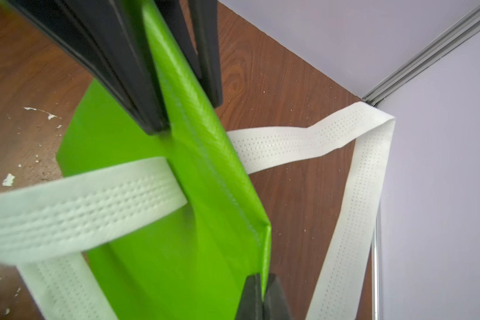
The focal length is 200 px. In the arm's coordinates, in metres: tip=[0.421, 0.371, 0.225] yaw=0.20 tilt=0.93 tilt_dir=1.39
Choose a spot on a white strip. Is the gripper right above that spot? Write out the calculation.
White strip: pixel (39, 222)
Spot straight below the gripper: (252, 287)
Offset right in the picture ~ -0.080 m
Offset up in the picture ~ 0.021 m
Picture right, in the arm's axes = (cos(yaw), sin(yaw)) = (cos(0.20), sin(0.20)) = (0.980, 0.199)
Picture up, in the arm's axes = (-sin(yaw), cos(yaw)) = (-0.199, 0.980)
Move = offset right * picture right + offset up * picture up = -0.080 * (0.980, 0.199) + 0.021 * (-0.199, 0.980) = (-0.083, 0.005) m
Target = tip + move = (0.421, 0.371) + (-0.083, 0.005) = (0.338, 0.376) m
Length of the move = sqrt((-0.083)**2 + 0.005**2) = 0.083 m
Lined up (within 0.02 m)? 0.083 >= 0.02, so no
